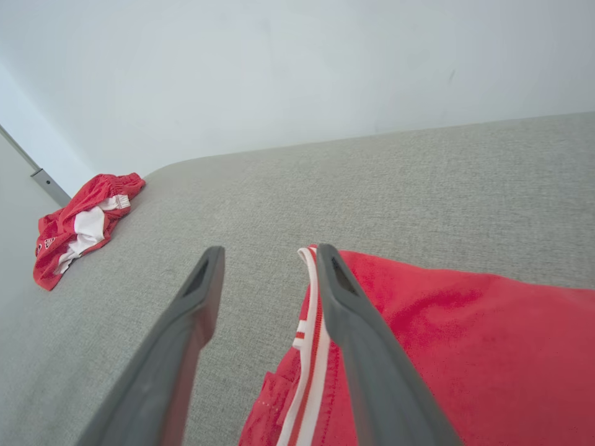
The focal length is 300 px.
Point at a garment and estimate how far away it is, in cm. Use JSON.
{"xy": [75, 230], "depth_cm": 39.6}
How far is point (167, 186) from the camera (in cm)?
48.4
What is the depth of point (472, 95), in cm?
43.4
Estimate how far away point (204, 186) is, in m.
0.421
